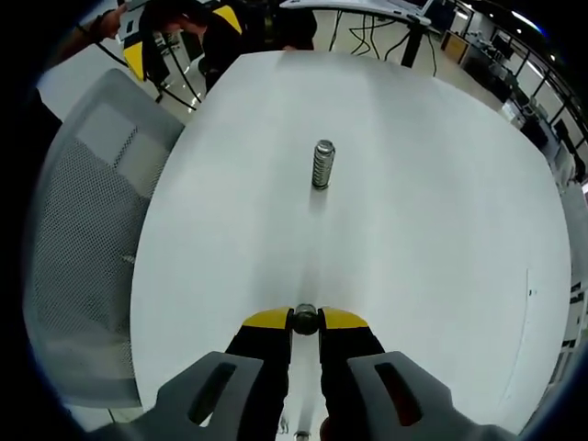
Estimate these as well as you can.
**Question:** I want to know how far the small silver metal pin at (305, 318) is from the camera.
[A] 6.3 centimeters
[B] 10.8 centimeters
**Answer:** B

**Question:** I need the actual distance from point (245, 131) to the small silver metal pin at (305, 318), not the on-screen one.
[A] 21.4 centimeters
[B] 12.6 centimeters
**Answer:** A

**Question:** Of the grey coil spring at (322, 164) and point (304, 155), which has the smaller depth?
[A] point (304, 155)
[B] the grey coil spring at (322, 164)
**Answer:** B

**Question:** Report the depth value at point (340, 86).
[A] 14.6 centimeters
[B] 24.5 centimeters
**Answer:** B

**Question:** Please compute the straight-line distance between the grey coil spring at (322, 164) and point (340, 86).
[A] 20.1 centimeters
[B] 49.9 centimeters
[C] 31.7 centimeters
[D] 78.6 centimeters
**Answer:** A

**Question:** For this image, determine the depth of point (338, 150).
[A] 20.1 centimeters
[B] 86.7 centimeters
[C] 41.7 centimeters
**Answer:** A

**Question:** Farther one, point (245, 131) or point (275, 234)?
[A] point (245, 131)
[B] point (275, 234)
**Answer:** A

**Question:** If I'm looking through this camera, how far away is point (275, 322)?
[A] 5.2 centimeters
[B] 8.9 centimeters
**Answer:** B

